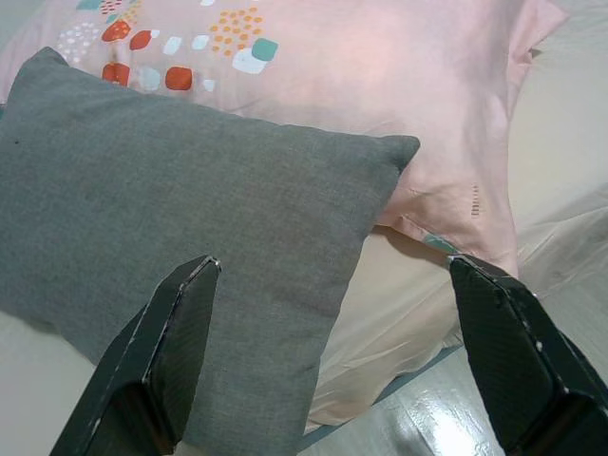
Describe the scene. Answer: Two pillows, one plain grey and one pink with a colourful pattern, lie on a pale cream or white surface that looks like bedding. Two black gripper fingers reach in from the bottom of the view. A shiny, light grey floor shows at the lower right.
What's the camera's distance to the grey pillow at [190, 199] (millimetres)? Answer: 262 millimeters
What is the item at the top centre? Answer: A pink patterned pillow
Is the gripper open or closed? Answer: Open
